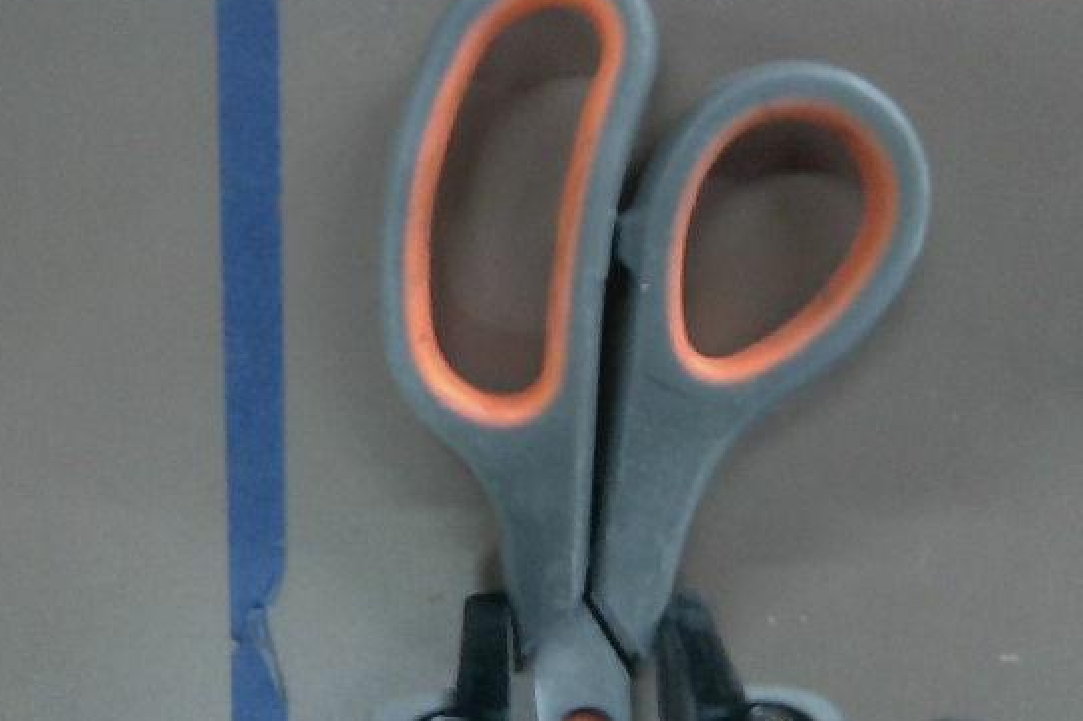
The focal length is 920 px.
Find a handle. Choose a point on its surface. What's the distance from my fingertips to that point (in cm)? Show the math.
Where the fingertips would meet: pixel (583, 654), depth ≈ 16.0 cm
Handle: pixel (525, 439), depth ≈ 13.7 cm
Ahead = object depth - fingertip depth = 13.7 - 16.0 = -2.3 cm
Right of the fingertips ≈ -1.0 cm
Down from the fingertips ≈ -4.0 cm
Distance = √(ahead² + right² + down²) = √((-2.3)² + (-1.0)² + (-4.0)²) = 4.7 cm
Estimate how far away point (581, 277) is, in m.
0.14
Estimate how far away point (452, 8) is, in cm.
14.0
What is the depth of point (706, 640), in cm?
13.9
